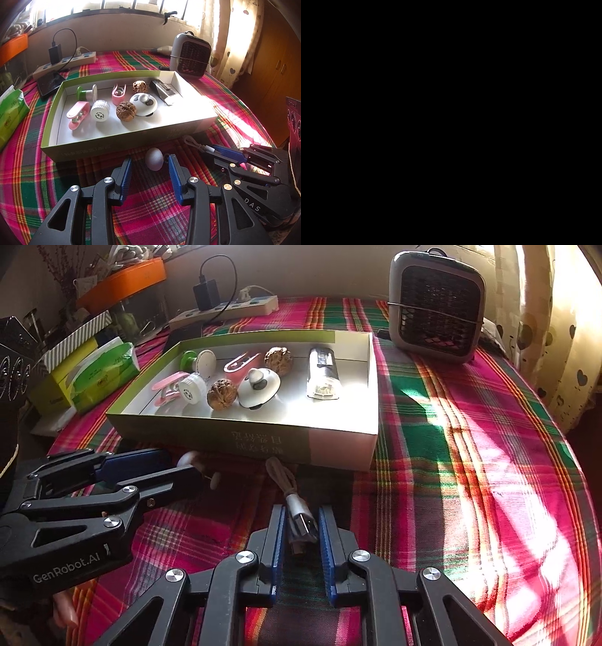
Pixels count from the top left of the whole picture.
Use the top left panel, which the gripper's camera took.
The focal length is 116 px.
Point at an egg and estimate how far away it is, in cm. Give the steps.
Position in the image: (154, 159)
Edge pixels: (154, 147), (154, 171)
Size in the image = 171 − 147 = 24 px
True size ≈ 2.6 cm
Depth = focal length × true size ÷ size in the image = 116 × 2.6 ÷ 24 = 12.6 cm
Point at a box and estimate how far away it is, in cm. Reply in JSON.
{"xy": [105, 148], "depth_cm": 11.9}
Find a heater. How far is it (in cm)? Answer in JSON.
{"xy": [190, 54], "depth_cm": 25.2}
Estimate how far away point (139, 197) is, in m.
0.108
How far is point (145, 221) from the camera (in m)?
0.091
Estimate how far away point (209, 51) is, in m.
0.246
